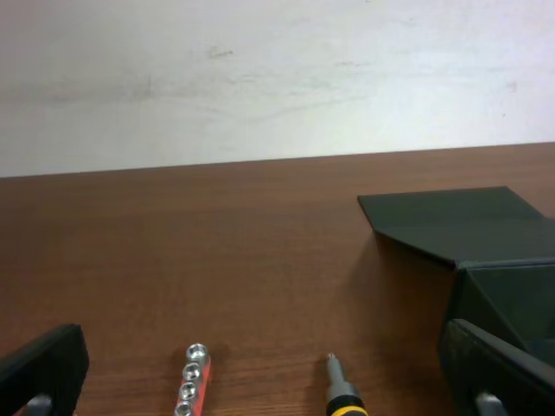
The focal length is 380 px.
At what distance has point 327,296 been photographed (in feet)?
1.147

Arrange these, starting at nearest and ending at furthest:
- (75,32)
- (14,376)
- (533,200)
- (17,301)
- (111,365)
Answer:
(14,376) → (111,365) → (17,301) → (533,200) → (75,32)

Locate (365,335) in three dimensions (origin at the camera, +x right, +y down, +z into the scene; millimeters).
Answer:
(72, 105, 310)

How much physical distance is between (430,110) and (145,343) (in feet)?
1.776

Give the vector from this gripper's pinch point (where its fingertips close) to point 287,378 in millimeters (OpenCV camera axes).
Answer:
(11, 92, 182)

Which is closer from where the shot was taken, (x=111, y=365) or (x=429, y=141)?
(x=111, y=365)

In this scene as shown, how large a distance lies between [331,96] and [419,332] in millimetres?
394

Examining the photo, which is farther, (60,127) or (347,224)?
(60,127)

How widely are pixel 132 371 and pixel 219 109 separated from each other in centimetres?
41.3

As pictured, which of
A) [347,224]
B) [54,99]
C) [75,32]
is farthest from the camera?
[54,99]

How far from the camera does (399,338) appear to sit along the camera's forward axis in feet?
1.006

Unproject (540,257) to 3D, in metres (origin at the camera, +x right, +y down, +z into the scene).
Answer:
(0.181, 0.034, 0.261)

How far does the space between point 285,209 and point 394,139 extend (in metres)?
0.262

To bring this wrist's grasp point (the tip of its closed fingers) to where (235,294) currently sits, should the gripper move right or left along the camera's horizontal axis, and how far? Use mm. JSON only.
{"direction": "left", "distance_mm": 36}

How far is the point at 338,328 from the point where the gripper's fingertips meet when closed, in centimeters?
23.8

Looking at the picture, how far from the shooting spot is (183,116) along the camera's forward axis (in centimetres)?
58.7

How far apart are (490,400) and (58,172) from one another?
68.4cm

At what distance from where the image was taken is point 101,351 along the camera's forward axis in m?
0.300

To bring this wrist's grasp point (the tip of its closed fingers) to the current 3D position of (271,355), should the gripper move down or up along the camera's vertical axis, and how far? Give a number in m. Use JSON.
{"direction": "down", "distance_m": 0.082}

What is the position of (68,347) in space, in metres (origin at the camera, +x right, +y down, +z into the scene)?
(-0.049, 0.033, 0.086)

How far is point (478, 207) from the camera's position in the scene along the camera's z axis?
18.73 inches

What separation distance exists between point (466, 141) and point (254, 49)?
1.264ft

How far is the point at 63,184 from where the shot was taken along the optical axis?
577 mm

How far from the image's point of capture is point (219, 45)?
54.1 cm

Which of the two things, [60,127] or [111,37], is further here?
[60,127]

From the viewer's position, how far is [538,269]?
258 mm

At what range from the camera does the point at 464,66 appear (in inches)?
22.85
